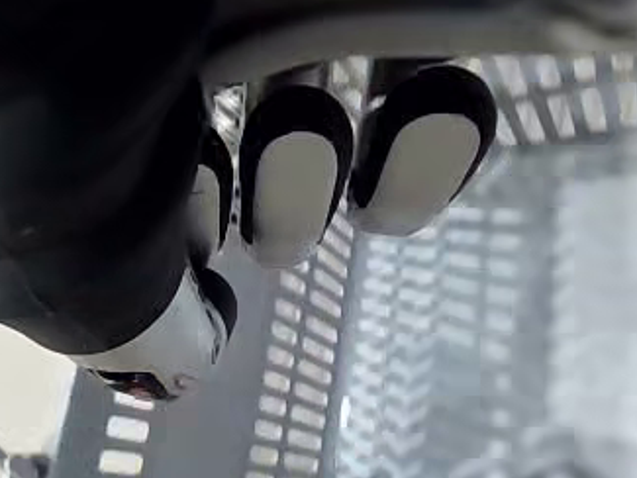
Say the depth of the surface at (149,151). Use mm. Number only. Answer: 64
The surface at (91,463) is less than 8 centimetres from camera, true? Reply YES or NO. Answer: NO
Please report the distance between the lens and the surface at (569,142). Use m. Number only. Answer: 0.311
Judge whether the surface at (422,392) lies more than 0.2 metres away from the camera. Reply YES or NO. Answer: YES
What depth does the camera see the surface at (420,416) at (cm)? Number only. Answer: 29.4
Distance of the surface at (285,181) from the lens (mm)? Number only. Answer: 103
